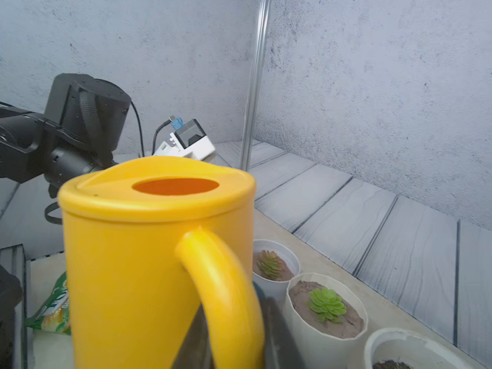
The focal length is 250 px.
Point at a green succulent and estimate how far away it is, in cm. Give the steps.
Position in the image: (325, 303)
Edge pixels: (307, 304), (344, 305)
Size in the image = sqrt((344 - 307)**2 + (305 - 304)**2) = 37 px
Real size ~ 6.1 cm
Distance from the camera = focal length * real size / size in the image = 250 * 6.1 / 37 = 41.2 cm
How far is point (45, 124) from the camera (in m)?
0.260
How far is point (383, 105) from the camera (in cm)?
63.4
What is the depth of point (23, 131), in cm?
25.5
